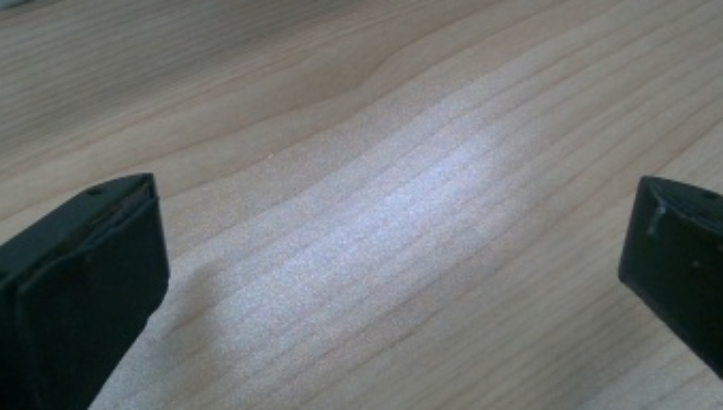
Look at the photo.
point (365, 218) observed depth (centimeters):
12.2
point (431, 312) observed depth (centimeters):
11.3
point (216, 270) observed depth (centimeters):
11.4
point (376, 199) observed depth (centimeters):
12.4
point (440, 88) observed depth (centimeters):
14.2
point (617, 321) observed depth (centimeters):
11.5
